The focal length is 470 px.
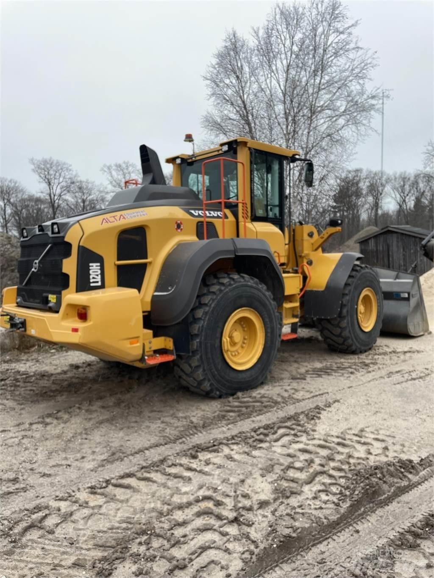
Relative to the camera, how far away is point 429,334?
805 centimetres

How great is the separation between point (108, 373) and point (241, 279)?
2.10 meters

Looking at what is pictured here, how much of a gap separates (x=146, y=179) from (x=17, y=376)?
287 centimetres

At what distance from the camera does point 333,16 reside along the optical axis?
17.7 metres

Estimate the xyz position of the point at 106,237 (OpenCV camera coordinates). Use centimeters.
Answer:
(-101, -47, 427)

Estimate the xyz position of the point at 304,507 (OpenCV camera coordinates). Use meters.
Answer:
(0.53, 1.31, 2.81)

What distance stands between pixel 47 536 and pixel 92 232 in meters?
2.47

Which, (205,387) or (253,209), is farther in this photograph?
(253,209)

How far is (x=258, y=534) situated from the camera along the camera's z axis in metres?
2.56

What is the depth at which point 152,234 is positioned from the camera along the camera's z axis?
4523 millimetres

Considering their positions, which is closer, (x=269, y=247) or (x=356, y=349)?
(x=269, y=247)

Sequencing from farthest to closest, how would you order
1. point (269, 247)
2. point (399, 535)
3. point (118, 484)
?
point (269, 247)
point (118, 484)
point (399, 535)

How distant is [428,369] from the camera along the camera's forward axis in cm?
583

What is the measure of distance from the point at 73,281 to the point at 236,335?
5.72 feet

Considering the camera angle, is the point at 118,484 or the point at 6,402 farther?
the point at 6,402

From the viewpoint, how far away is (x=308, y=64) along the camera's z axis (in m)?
18.1

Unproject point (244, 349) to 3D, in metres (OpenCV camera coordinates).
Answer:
(0.30, 0.66, 5.02)

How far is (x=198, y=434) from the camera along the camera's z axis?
3.86 m

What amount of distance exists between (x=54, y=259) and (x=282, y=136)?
1588 cm

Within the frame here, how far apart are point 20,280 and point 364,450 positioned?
373 cm

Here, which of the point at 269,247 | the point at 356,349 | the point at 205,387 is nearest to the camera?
the point at 205,387

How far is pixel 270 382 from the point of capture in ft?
17.2

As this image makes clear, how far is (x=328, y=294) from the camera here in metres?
6.29
